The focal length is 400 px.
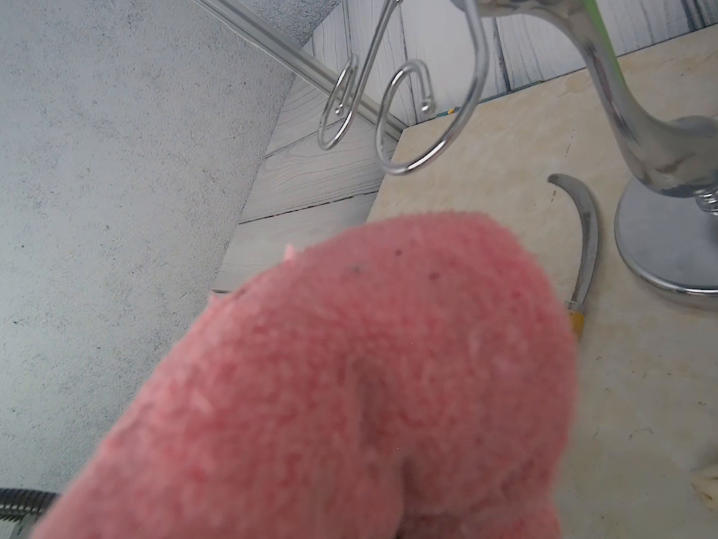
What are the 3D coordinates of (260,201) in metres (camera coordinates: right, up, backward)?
(-0.183, 0.115, -0.727)

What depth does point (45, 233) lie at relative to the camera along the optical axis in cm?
58.5

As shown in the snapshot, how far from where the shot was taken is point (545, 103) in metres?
0.512

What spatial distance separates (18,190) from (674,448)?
800 millimetres

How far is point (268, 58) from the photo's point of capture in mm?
706

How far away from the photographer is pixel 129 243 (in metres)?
0.642

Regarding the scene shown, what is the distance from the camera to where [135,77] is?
2.015 feet

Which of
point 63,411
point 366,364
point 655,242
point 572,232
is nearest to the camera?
point 366,364

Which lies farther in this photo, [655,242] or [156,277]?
[156,277]

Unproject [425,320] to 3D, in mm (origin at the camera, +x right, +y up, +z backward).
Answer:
(10, -7, -64)

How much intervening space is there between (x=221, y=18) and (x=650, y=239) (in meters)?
0.662

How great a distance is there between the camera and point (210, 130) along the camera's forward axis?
677 mm

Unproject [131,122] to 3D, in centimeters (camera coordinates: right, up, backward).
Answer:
(-36.8, 22.0, -62.0)

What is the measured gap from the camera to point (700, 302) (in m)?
0.303

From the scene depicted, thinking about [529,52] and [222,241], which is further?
[222,241]

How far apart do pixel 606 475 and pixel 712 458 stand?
0.066 meters

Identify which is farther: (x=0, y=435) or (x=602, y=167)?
(x=0, y=435)

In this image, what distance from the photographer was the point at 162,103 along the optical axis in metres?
0.638

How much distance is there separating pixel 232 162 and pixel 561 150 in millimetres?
511

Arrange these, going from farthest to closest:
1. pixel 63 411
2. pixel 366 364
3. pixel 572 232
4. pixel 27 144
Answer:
pixel 63 411 → pixel 27 144 → pixel 572 232 → pixel 366 364

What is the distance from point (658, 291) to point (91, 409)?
77.2cm

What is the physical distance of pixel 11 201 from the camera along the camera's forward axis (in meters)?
0.560

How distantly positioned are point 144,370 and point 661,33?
815 mm
